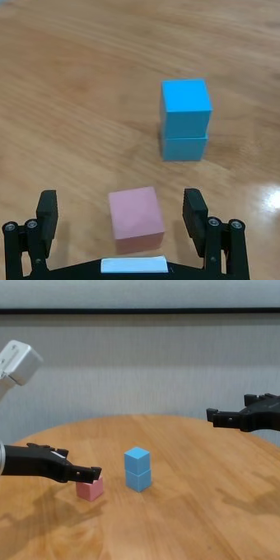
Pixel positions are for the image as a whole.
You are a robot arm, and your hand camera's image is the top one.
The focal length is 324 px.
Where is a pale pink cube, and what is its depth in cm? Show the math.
Pixel: (135, 217)
Edges: (132, 189), (142, 251)
Span in the image = √((142 − 132)² + (251 − 189)²) = 63 px
True span ≈ 4.0 cm
Depth = focal length × true span ÷ span in the image = 324 × 4.0 ÷ 63 = 20.6 cm
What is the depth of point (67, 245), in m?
0.216
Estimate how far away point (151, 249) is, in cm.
20.9
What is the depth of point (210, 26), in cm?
36.2
